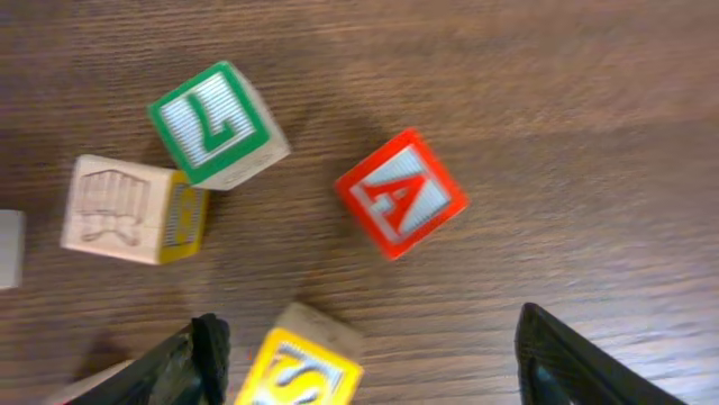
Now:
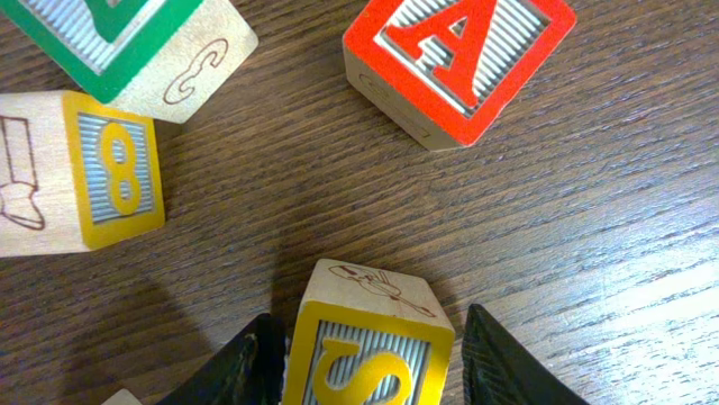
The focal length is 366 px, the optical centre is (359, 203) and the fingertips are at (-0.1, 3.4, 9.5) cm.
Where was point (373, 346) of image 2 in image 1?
[309, 367]
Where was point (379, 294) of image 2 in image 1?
[322, 335]
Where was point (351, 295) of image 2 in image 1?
[305, 331]
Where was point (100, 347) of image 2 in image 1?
[125, 325]
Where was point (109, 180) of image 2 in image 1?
[177, 221]
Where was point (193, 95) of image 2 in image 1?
[240, 178]
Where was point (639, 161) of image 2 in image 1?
[522, 288]
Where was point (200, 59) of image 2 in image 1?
[252, 163]
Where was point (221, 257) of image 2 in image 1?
[228, 283]
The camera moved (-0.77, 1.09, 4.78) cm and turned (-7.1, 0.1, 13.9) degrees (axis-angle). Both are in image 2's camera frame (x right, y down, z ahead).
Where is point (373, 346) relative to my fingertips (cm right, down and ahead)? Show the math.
In image 1: (309, 367)
Lens distortion: small
With the camera's turn undone = (309, 367) rotated by (7.1, -0.1, -13.9) degrees = (344, 322)
Disparity in x = 344 − 373 = -29 px
Pixels from centre = 344 − 359 = -15 px
Depth = (focal length × move right − pixels from centre × move ahead) / disparity = (366 × (-0.77) − (-15) × 4.78) / (-29) = (-281.82 − (-71.7)) / (-29) = -210.12 / (-29) = 7.2 cm
Right of the camera = (x − centre x) × depth / focal length = (373 − 359) × 7.2 / 366 = 0.3 cm
Down from the camera = (y − centre y) × depth / focal length = (346 − 203) × 7.2 / 366 = 2.8 cm
Offset = (right, down, depth) − fingertips = (0.3, 2.8, 7.2) − (-0.1, 3.4, 9.5) = (0.4, -0.6, -2.3) cm
Between the fingers? maybe
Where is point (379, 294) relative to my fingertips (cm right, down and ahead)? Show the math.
In image 1: (322, 335)
Lens distortion: small
With the camera's turn undone = (322, 335) rotated by (7.1, -0.1, -13.9) degrees = (349, 291)
Disparity in x = 349 − 379 = -30 px
Pixels from centre = 349 − 359 = -10 px
Depth = (focal length × move right − pixels from centre × move ahead) / disparity = (366 × (-0.77) − (-10) × 4.78) / (-30) = (-281.82 − (-47.8)) / (-30) = -234.02 / (-30) = 7.8 cm
Right of the camera = (x − centre x) × depth / focal length = (379 − 359) × 7.8 / 366 = 0.4 cm
Down from the camera = (y − centre y) × depth / focal length = (294 − 203) × 7.8 / 366 = 1.9 cm
Offset = (right, down, depth) − fingertips = (0.4, 1.9, 7.8) − (-0.1, 3.4, 9.5) = (0.5, -1.5, -1.7) cm
Between the fingers? no
